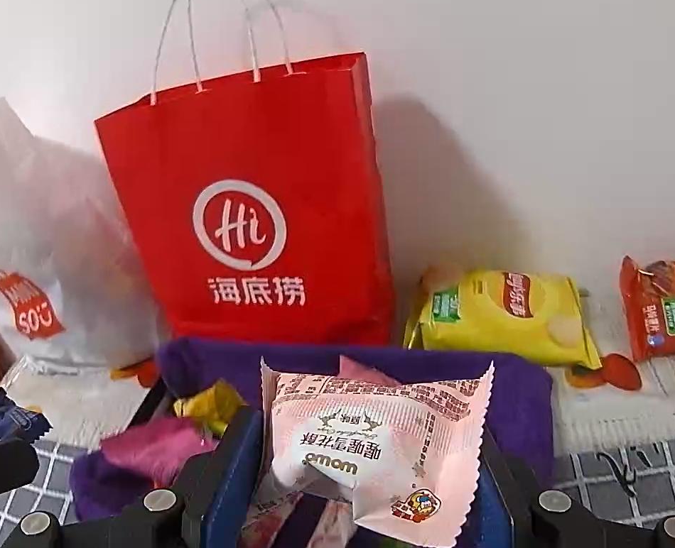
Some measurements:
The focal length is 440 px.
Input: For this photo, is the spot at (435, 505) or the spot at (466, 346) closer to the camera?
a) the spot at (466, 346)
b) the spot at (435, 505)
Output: b
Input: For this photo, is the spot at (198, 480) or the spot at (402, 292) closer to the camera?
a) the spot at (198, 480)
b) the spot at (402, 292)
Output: a
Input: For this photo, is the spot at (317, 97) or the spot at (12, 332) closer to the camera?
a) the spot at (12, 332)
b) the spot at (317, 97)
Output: b
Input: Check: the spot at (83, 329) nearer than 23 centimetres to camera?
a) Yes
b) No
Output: b
